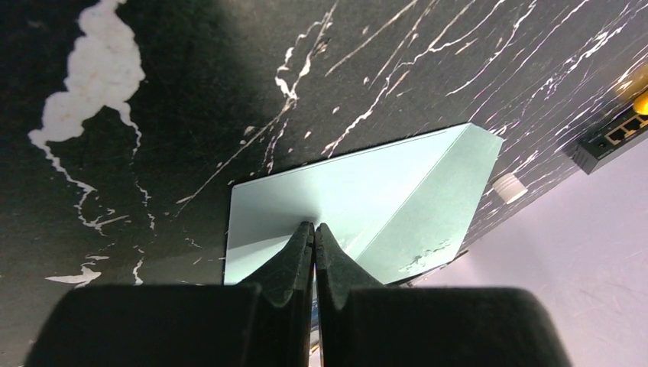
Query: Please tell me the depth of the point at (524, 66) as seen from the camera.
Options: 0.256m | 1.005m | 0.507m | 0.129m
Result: 0.129m
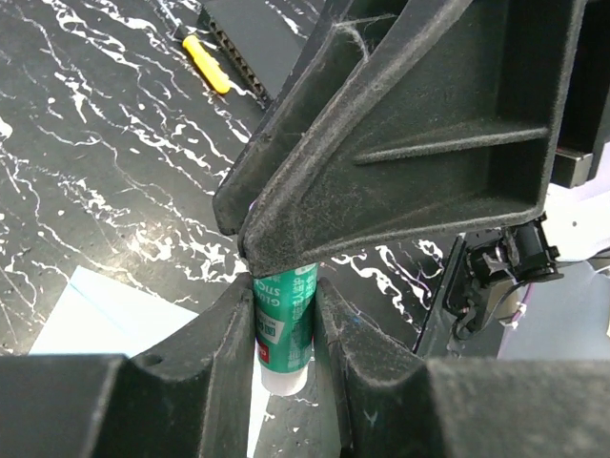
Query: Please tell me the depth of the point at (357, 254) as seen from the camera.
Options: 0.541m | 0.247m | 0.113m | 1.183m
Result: 0.541m
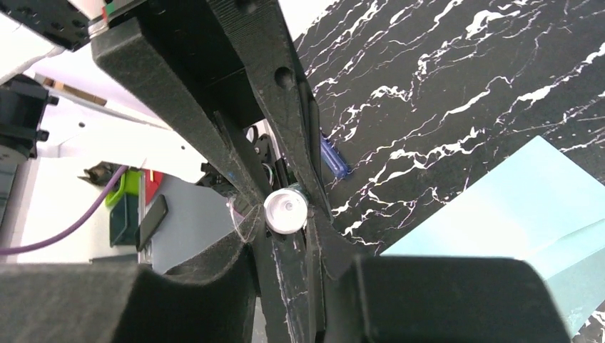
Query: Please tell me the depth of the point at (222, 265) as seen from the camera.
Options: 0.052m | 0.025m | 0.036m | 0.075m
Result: 0.075m
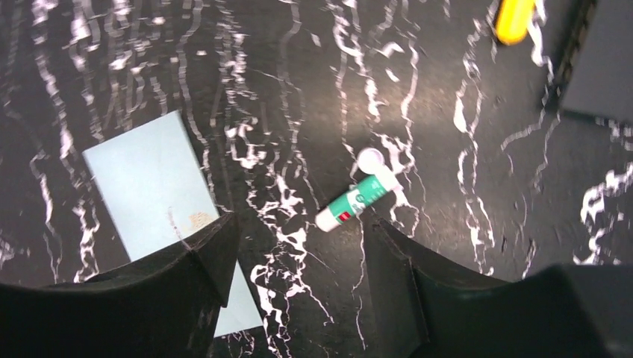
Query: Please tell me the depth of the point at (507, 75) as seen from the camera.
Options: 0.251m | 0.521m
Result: 0.251m
